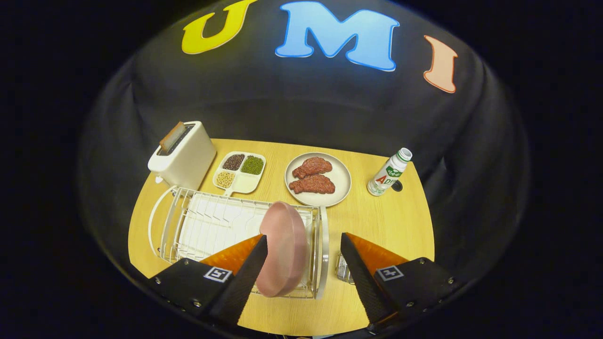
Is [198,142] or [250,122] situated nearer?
[198,142]

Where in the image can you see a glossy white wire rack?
[207,226]

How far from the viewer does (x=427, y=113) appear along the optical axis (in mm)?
366

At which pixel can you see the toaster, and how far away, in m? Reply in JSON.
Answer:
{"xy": [183, 155], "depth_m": 0.304}

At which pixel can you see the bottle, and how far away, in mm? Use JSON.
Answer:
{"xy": [389, 173], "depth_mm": 340}

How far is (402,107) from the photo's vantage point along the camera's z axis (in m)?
0.376

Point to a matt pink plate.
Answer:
(284, 248)

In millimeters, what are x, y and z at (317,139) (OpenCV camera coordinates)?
(40, -149, 542)

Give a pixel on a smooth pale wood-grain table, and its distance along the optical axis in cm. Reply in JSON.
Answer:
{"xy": [387, 221], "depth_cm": 37.8}

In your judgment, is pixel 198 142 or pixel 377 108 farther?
pixel 377 108

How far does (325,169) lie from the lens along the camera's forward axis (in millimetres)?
461

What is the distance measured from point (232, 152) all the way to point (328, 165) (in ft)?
1.079

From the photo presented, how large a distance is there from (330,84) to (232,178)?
419 mm

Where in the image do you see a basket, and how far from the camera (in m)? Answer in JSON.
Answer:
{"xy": [343, 269], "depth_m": 0.269}

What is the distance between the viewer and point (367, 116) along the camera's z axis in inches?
17.01

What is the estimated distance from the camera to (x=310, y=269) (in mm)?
279

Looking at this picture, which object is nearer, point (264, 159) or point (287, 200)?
point (287, 200)

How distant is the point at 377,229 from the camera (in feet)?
1.189

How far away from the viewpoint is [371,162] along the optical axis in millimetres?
527

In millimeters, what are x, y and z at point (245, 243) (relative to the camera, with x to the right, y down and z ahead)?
(-53, 67, 115)

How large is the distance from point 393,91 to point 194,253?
2.481ft

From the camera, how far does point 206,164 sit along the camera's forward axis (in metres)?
0.423

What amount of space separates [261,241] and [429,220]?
538mm
